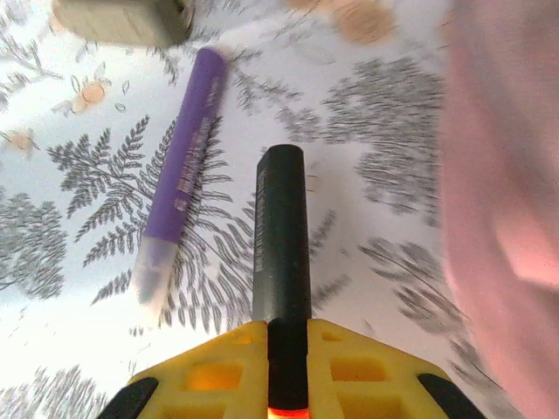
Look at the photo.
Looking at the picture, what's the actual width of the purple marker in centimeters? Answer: 1.5 centimeters
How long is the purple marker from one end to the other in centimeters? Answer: 12.6 centimeters
